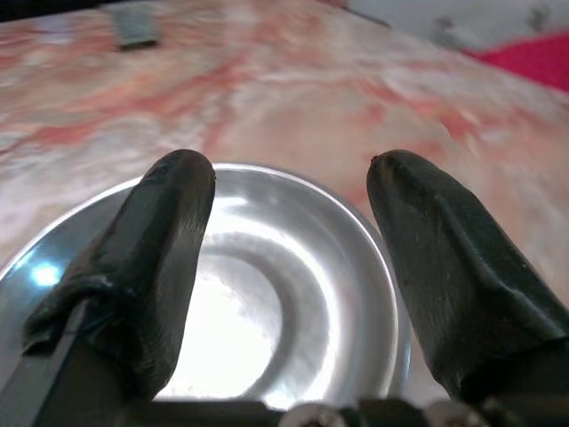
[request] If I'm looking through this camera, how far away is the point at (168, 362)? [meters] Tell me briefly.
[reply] In camera coordinates, the point at (168, 362) has a depth of 0.066 meters.
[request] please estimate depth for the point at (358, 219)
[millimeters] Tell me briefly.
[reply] The range from the camera to the point at (358, 219) is 191 millimeters.
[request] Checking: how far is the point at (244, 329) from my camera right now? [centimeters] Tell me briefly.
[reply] The point at (244, 329) appears at a camera distance of 18.3 centimeters.
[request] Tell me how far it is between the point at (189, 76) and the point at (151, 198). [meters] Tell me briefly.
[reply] Measured in 3D, the distance from the point at (189, 76) to the point at (151, 198) is 0.402 meters.
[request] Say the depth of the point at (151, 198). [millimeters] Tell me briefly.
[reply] The point at (151, 198) appears at a camera distance of 68 millimeters.
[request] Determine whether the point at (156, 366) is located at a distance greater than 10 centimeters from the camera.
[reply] no
